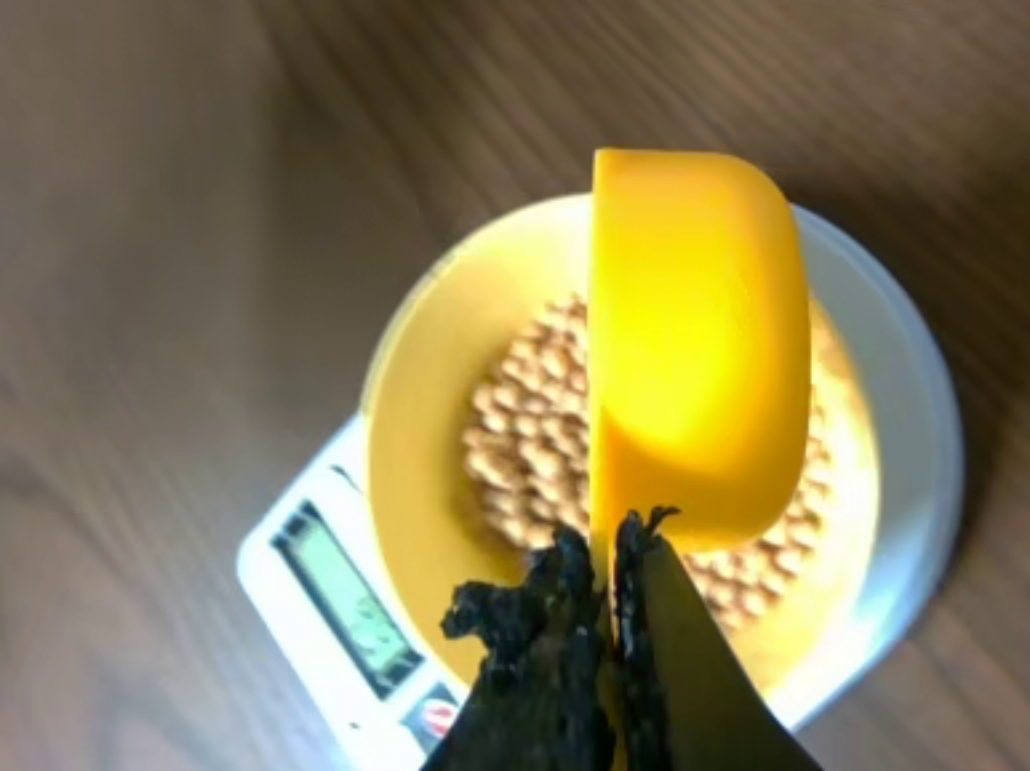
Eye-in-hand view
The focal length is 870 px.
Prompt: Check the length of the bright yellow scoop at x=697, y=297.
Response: I'd say 5.6cm.

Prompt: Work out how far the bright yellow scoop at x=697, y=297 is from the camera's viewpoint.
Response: The camera is 11.2cm from the bright yellow scoop at x=697, y=297.

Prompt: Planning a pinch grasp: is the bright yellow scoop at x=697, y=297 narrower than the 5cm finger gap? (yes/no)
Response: Yes

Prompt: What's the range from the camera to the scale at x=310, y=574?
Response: Depth: 28.5cm.

